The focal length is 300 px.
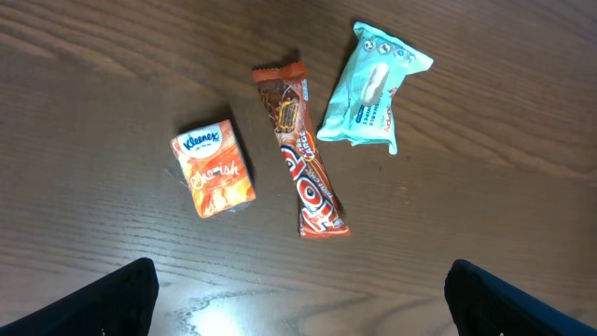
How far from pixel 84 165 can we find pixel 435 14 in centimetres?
39.0

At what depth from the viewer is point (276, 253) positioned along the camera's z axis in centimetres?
31.2

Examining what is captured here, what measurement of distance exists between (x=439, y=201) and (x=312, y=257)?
0.168 meters

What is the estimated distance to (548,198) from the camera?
16.14 inches

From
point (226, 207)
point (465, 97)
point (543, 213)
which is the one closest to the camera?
point (226, 207)

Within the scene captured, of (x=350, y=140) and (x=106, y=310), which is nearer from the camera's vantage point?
(x=106, y=310)

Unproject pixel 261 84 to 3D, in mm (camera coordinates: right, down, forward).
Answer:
(-37, -80, 286)

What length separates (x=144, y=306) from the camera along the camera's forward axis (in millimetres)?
89

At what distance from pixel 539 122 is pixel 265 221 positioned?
0.380 m

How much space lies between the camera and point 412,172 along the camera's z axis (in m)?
0.348

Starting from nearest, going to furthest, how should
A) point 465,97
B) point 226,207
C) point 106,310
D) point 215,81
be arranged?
point 106,310 < point 226,207 < point 215,81 < point 465,97

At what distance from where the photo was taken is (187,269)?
28.9cm

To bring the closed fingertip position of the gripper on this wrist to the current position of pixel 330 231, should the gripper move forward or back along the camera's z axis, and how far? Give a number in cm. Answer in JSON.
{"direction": "forward", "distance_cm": 19.9}

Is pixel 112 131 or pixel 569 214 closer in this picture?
pixel 112 131

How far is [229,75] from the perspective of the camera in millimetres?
286

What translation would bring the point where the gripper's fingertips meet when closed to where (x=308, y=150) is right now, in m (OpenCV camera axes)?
(0.008, -0.051, 0.196)

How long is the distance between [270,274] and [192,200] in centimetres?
10.9

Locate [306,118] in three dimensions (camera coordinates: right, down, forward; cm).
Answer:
(0.5, -4.8, 28.5)

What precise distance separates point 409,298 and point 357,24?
0.313 meters

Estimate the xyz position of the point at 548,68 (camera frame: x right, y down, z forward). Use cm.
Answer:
(32.4, -13.2, 39.3)

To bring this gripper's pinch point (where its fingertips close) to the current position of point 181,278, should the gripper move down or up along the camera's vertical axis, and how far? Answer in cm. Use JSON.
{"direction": "down", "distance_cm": 7.1}

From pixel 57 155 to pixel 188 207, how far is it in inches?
4.55

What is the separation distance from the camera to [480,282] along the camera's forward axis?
0.079 m

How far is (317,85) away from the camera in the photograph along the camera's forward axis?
0.311 metres

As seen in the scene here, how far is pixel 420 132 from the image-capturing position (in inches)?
13.67

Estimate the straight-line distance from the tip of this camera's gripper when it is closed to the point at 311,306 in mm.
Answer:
258

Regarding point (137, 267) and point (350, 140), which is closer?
point (137, 267)
